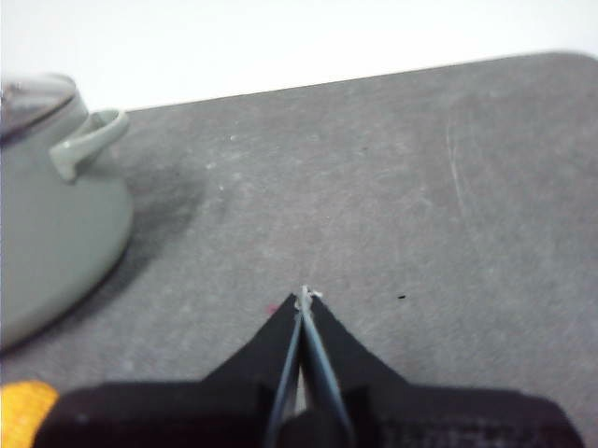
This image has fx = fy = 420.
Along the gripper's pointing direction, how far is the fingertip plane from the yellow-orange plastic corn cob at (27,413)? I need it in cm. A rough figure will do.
Only counting the approach direction, the yellow-orange plastic corn cob at (27,413) is forward of the fingertip plane by 4 cm.
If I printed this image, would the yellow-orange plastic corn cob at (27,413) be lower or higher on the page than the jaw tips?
The yellow-orange plastic corn cob at (27,413) is lower in the image.
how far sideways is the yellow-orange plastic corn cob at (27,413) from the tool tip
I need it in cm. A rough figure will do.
For the fingers to line up with the yellow-orange plastic corn cob at (27,413), the hand should shift 13 cm left.
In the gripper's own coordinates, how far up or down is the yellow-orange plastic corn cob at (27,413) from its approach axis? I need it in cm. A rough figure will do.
For the arm to point straight at the yellow-orange plastic corn cob at (27,413), its up/down shift in the gripper's own frame is 8 cm down.
